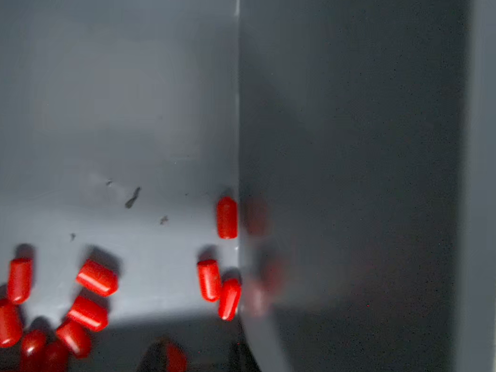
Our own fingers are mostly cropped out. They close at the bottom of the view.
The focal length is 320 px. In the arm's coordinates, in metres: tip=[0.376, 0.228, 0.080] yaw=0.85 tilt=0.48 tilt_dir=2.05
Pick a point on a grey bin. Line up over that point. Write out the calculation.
Grey bin: pixel (31, 64)
Spot straight below the gripper: (179, 286)
Gap right in the image ~ -0.066 m
Gap up in the image ~ 0.096 m
Image right, in the arm's axes = (cos(yaw), sin(yaw)) = (cos(0.85), sin(0.85)) = (0.660, 0.751)
Image up, in the arm's axes = (-sin(yaw), cos(yaw)) = (-0.751, 0.660)
Move = gap right * image right + gap up * image up = -0.066 * (0.660, 0.751) + 0.096 * (-0.751, 0.660) = (-0.116, 0.014) m
Target = tip + move = (0.376, 0.228) + (-0.116, 0.014) = (0.260, 0.242) m
Distance to move = sqrt((-0.116)**2 + 0.014**2) = 0.117 m
Lined up to begin with (within 0.02 m)? 0.117 >= 0.02, so no
